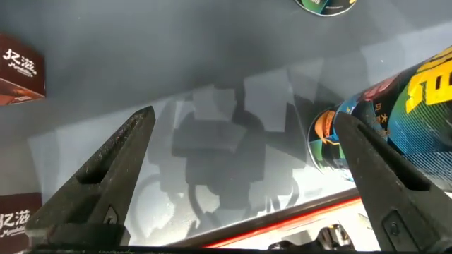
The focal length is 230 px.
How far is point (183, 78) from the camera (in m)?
0.22
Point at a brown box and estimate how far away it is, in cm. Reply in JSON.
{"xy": [22, 80], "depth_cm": 20.0}
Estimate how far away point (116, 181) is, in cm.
8.5
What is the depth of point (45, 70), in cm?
22.0
